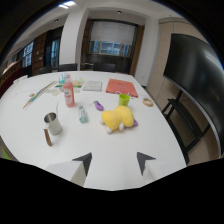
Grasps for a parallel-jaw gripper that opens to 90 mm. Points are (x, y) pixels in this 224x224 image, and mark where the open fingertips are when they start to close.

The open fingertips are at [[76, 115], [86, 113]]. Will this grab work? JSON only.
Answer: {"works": true}

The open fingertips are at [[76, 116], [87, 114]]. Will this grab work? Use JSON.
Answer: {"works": true}

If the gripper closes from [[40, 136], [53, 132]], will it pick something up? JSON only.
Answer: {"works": true}

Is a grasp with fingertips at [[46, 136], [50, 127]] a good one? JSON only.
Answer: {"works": false, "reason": "blocked"}

